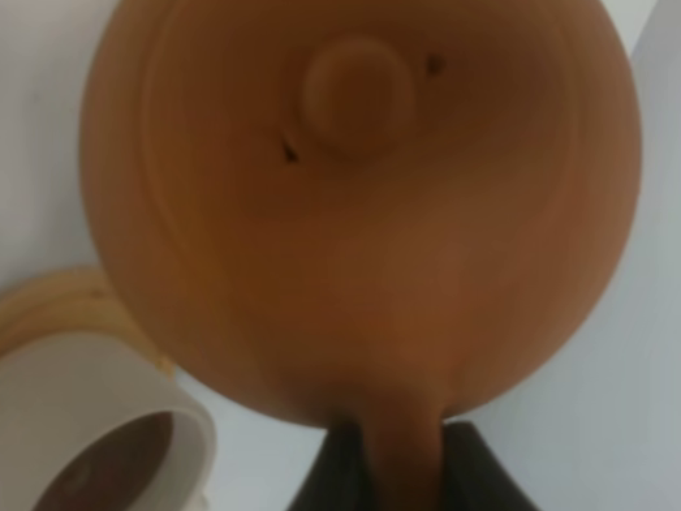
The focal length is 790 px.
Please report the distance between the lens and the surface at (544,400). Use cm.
47.0 centimeters
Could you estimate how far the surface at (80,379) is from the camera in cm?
19.0 centimeters
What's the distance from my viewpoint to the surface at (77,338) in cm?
20.6 centimeters
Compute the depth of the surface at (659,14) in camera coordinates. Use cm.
43.7 centimeters
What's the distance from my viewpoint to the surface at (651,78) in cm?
43.9 centimeters
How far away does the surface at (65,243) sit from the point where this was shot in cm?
20.7 centimeters
